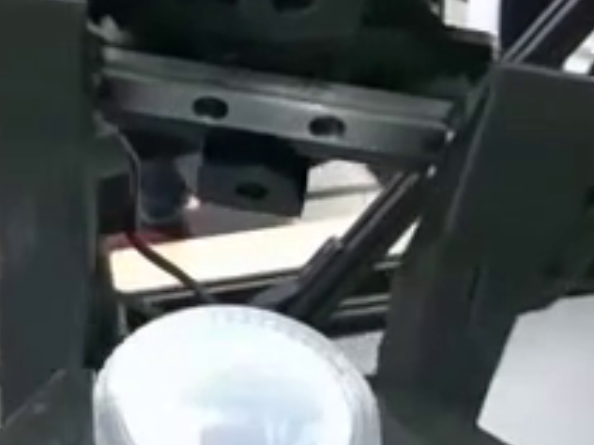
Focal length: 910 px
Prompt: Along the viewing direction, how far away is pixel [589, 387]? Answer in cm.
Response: The depth is 50 cm.

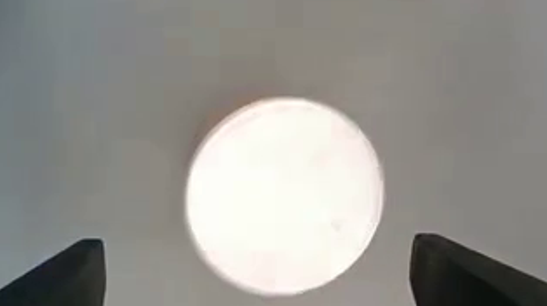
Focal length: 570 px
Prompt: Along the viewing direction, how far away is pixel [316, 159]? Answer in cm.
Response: The depth is 13 cm.

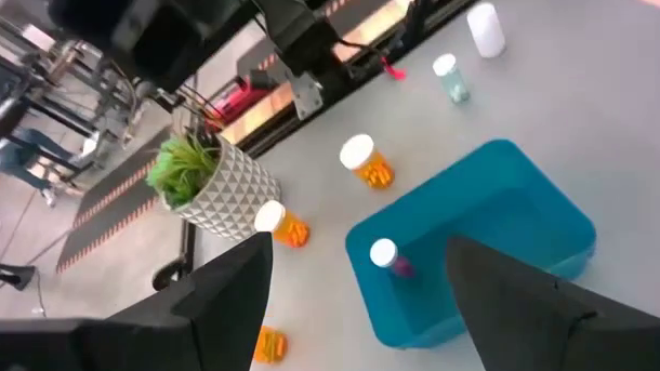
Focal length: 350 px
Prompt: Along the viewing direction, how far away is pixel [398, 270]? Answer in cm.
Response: The depth is 35 cm.

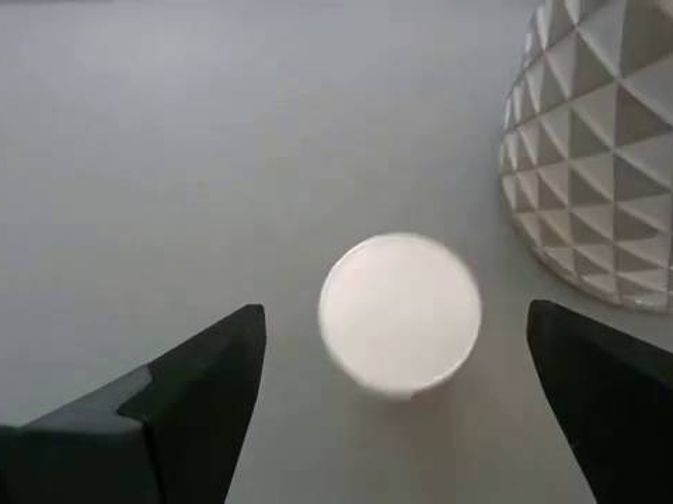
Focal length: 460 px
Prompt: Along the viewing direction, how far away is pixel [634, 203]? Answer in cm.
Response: The depth is 11 cm.

